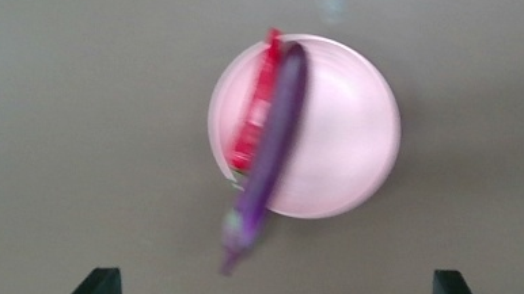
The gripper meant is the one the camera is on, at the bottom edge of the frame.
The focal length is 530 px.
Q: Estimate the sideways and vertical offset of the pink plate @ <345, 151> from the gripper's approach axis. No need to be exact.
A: To line the gripper up with the pink plate @ <345, 151> in its own frame, it should move 5 cm to the right and 5 cm down.
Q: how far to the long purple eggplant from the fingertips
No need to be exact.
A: About 38 cm.
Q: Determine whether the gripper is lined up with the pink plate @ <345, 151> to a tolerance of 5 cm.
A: no
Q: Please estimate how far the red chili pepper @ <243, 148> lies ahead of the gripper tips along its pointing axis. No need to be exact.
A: Around 39 cm to go.
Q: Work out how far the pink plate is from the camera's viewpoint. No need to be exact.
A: Depth: 57 cm.
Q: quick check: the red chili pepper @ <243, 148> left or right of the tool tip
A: Left!
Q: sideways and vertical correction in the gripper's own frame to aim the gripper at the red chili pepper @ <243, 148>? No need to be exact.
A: Go 6 cm to the left and 4 cm down.
